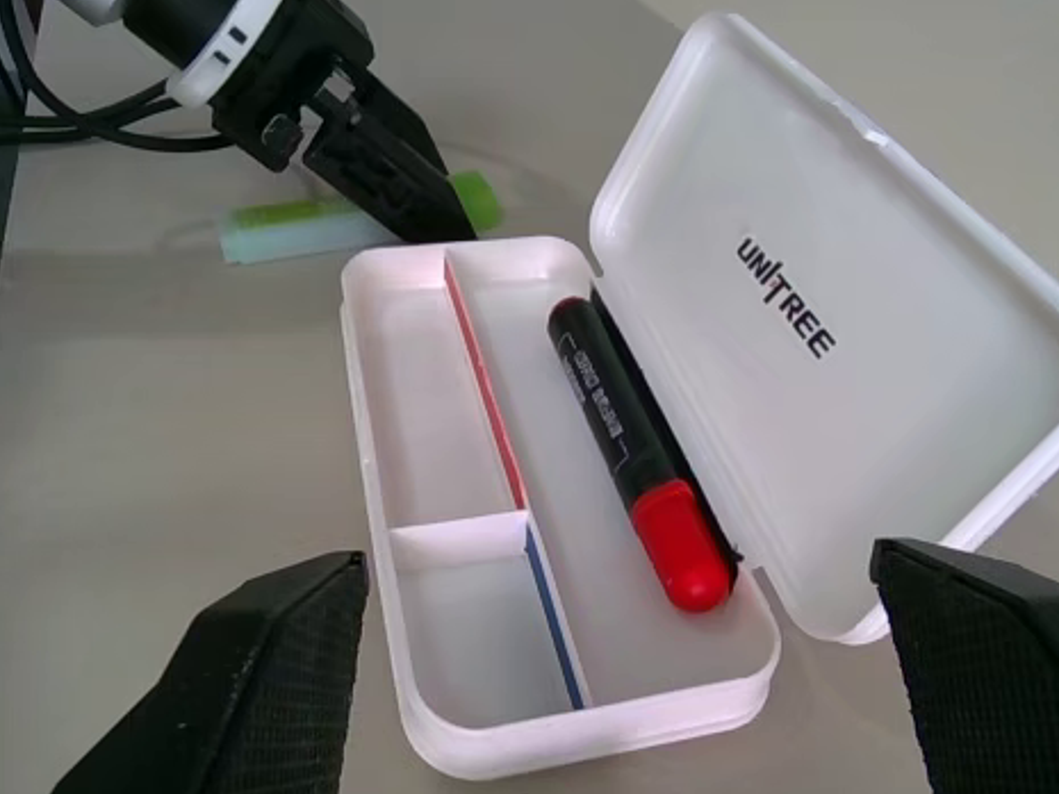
Prompt: Viewing this image upside down (turned, not mirrored), which side of the lime-green highlighter at x=299, y=228 is the red marker at x=668, y=519 on, left or right?
Response: Left.

Prompt: Using pixel coordinates with the origin at the top-left corner, does the red marker at x=668, y=519 have a smaller x value than the lime-green highlighter at x=299, y=228?
Response: No.

